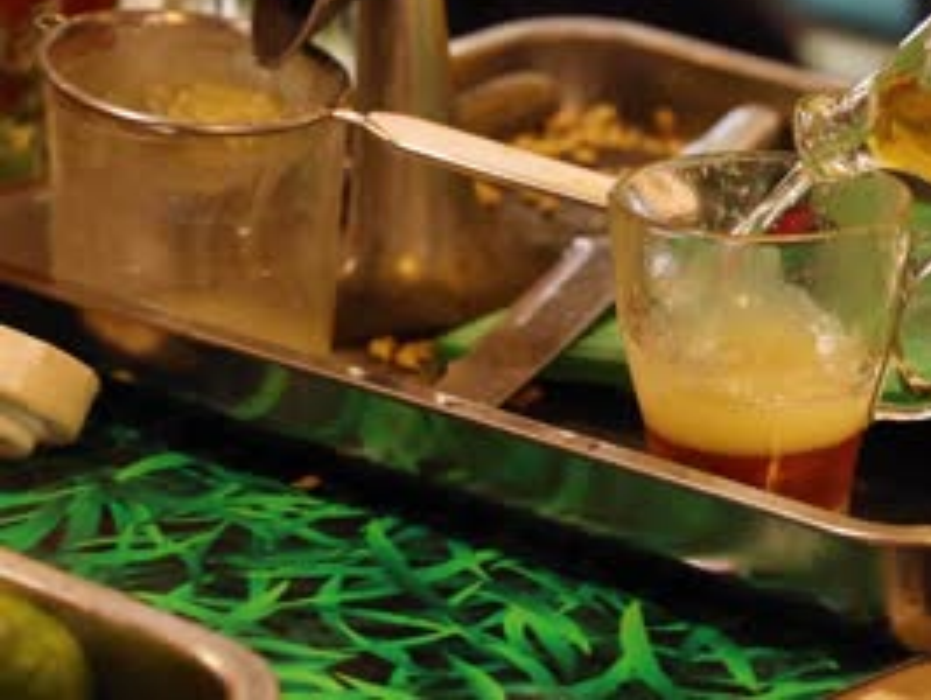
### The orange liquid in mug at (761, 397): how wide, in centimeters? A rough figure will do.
7

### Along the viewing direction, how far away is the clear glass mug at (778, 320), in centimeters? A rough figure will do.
141

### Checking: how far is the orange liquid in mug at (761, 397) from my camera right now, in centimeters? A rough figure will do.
140

